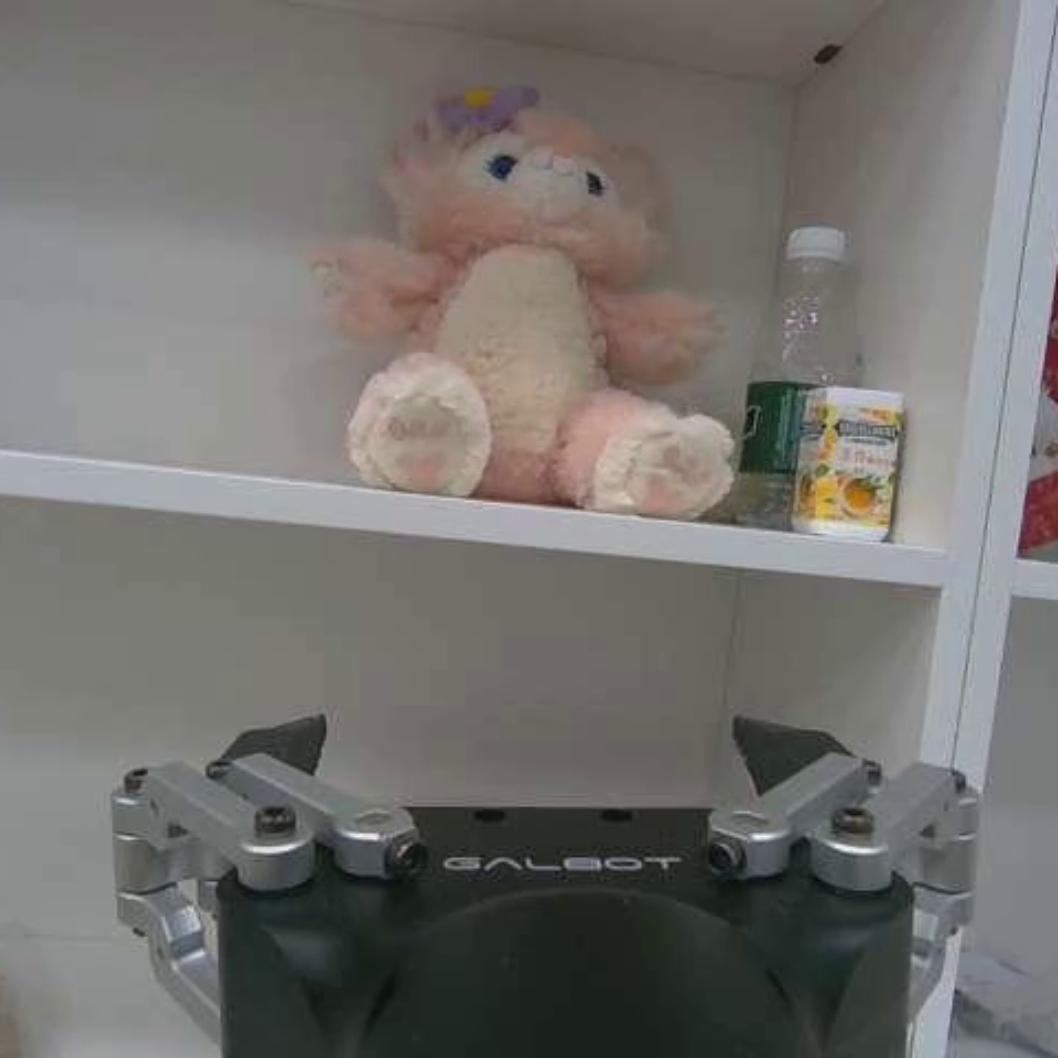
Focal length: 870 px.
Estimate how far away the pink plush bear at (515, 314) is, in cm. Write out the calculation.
True span ≈ 19.0 cm
Endpoints: (358, 338), (659, 293)
Apparent span = √((659 - 358)² + (338 - 293)²) = 304 px
Depth = focal length × true span / apparent span = 870 × 19.0 / 304 = 54.4 cm
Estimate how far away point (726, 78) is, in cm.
62.6
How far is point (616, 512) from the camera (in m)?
0.444
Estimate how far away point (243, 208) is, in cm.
59.5
